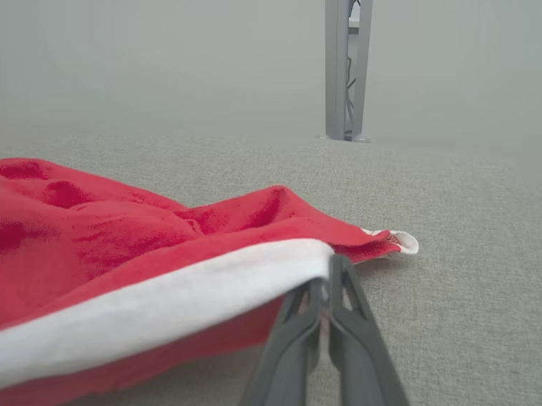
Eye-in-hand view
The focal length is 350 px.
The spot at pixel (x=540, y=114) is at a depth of 51.2 cm.
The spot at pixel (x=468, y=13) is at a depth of 48.7 cm.
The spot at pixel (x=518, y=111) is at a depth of 52.2 cm.
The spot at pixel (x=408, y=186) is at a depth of 26.8 cm.
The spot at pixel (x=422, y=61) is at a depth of 54.2 cm.
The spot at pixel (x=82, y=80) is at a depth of 76.1 cm.
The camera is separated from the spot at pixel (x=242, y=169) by 29.9 cm.
